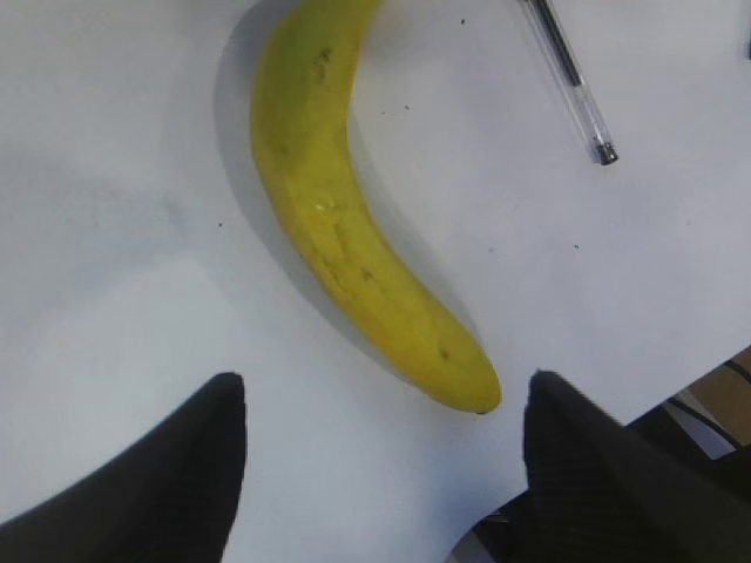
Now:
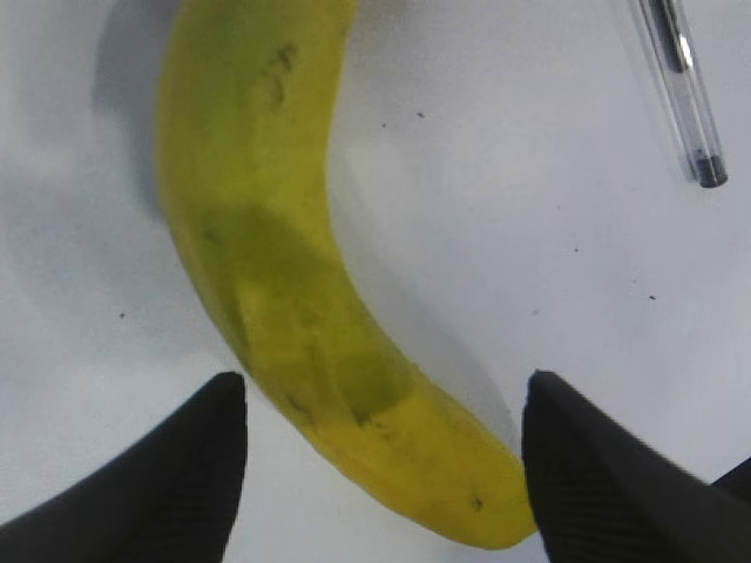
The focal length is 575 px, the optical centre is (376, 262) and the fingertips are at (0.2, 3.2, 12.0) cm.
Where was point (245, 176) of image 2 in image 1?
[302, 118]
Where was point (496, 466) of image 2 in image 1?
[458, 333]
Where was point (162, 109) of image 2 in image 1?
[260, 84]
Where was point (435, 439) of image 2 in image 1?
[414, 301]
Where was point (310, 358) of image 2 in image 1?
[336, 232]
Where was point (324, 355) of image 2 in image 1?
[344, 232]
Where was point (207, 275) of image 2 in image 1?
[278, 177]
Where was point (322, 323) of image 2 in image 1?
[343, 211]
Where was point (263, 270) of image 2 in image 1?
[310, 172]
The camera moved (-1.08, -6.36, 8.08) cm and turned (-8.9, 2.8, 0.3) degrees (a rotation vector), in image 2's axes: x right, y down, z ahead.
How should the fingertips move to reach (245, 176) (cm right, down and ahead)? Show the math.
Same point in image 1: (302, 118)
Lens distortion: small
With the camera's turn undone = (302, 118) rotated by (8.9, -2.8, -0.3) degrees = (267, 17)
Parallax in y = 17 - 176 = -159 px
Pixels from centre = 17 - 262 = -245 px
Depth = (focal length * move down - pixels from centre * move ahead) / parallax = (575 * (-6.36) - (-245) * 8.08) / (-159) = (-3657 - (-1979.6)) / (-159) = -1677.4 / (-159) = 10.5 cm
Right of the camera = (x - centre x) * depth / focal length = (245 - 376) * 10.5 / 575 = -2.4 cm
Down from the camera = (y - centre y) * depth / focal length = (176 - 262) * 10.5 / 575 = -1.6 cm
Offset = (right, down, depth) - fingertips = (-2.4, -1.6, 10.5) - (0.2, 3.2, 12.0) = (-2.6, -4.8, -1.5) cm
Between the fingers? no
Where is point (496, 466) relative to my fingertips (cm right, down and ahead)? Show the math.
Same point in image 1: (458, 333)
Lens distortion: small
With the camera's turn undone = (458, 333) rotated by (8.9, -2.8, -0.3) degrees = (429, 243)
Parallax in y = 243 - 466 = -223 px
Pixels from centre = 243 - 262 = -19 px
Depth = (focal length * move down - pixels from centre * move ahead) / parallax = (575 * (-6.36) - (-19) * 8.08) / (-223) = (-3657 - (-153.52)) / (-223) = -3503.48 / (-223) = 15.7 cm
Right of the camera = (x - centre x) * depth / focal length = (496 - 376) * 15.7 / 575 = 3.3 cm
Down from the camera = (y - centre y) * depth / focal length = (466 - 262) * 15.7 / 575 = 5.6 cm
Offset = (right, down, depth) - fingertips = (3.3, 5.6, 15.7) - (0.2, 3.2, 12.0) = (3.1, 2.4, 3.7) cm
Between the fingers? no
